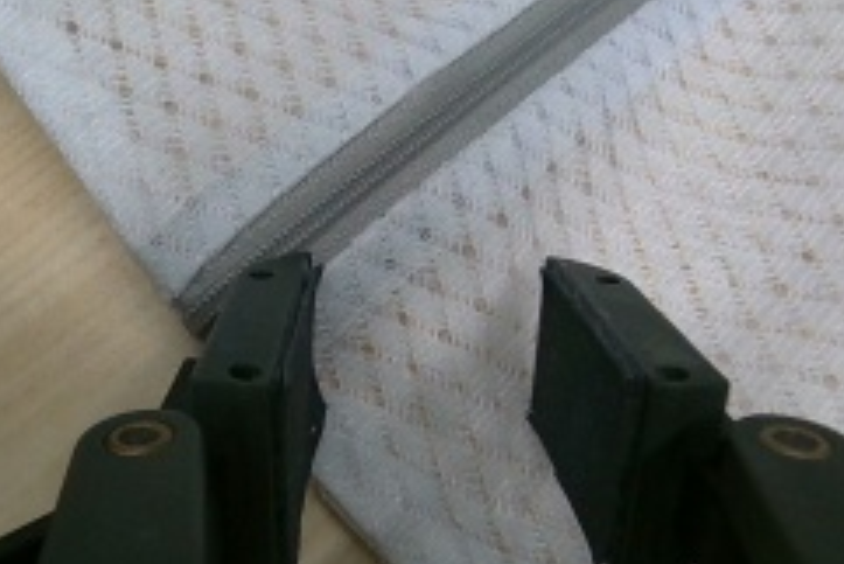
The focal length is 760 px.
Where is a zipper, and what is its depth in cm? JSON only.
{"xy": [323, 208], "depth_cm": 10.7}
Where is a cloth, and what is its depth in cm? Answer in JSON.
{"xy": [817, 152], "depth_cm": 12.6}
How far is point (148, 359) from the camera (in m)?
0.114
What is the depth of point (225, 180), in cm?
10.8
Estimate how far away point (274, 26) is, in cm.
11.7
